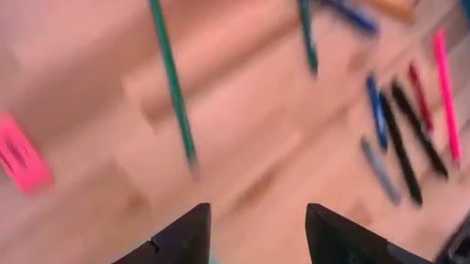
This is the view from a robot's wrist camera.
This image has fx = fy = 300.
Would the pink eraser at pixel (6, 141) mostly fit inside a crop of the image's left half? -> yes
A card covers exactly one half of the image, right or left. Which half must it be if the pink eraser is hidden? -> left
